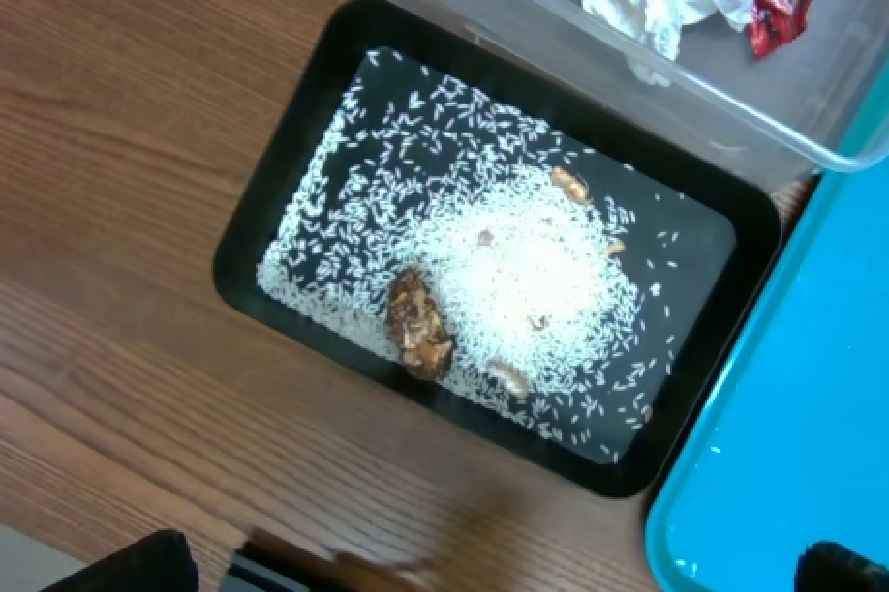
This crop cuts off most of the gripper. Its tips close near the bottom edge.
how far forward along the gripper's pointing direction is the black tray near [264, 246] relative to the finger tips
11.6 inches.
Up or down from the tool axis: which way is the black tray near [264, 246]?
Down.
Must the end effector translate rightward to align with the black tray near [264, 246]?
No.
